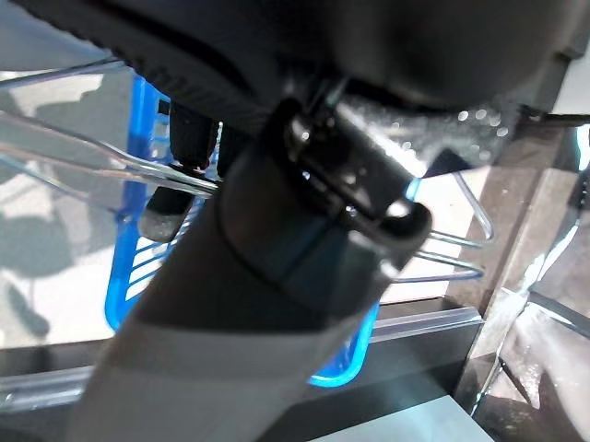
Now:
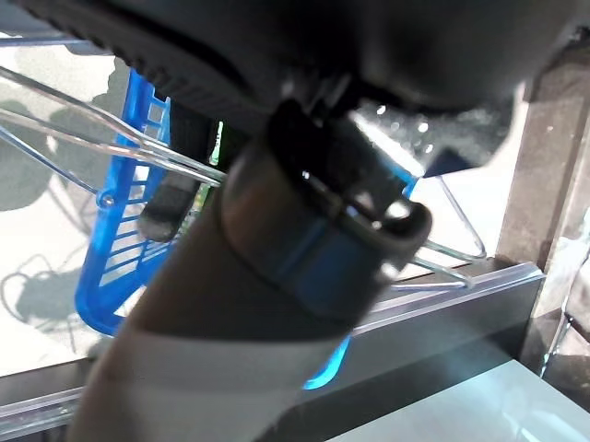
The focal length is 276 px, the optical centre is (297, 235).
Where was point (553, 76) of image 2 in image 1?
[513, 147]
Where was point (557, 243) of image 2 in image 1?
[497, 294]
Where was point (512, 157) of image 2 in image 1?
[469, 210]
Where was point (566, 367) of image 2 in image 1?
[494, 408]
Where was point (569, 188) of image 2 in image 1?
[513, 247]
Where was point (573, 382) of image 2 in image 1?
[499, 423]
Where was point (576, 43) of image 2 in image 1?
[535, 123]
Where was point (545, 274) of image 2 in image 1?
[484, 320]
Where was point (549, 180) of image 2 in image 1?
[498, 237]
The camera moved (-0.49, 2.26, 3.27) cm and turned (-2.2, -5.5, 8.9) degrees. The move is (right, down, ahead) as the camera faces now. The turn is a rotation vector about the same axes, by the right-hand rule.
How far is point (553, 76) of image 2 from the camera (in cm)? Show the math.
In image 1: (513, 147)
Lens distortion: too large to triangulate
Depth ≈ 66.5 cm
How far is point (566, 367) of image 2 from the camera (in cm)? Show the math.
In image 1: (494, 408)
Lens distortion: small
Without the rotation = (494, 408) rotated by (2.2, 5.5, -8.9) degrees = (558, 371)
Parallax in x = 558 − 566 = -8 px, too small to triangulate
Depth ≈ 85.7 cm
